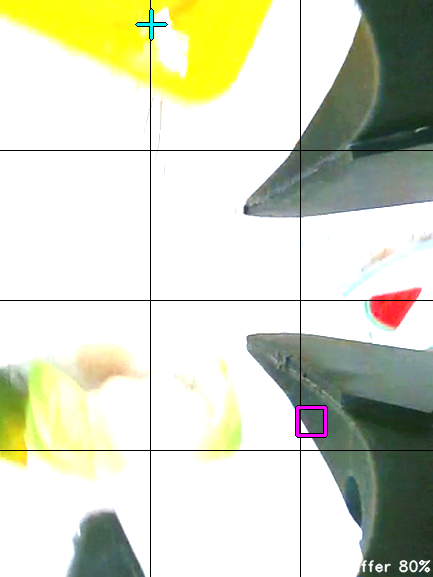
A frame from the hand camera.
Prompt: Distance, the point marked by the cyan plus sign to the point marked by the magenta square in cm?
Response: 18.1 centimetres

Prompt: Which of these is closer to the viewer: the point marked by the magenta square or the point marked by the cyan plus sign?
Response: The point marked by the magenta square

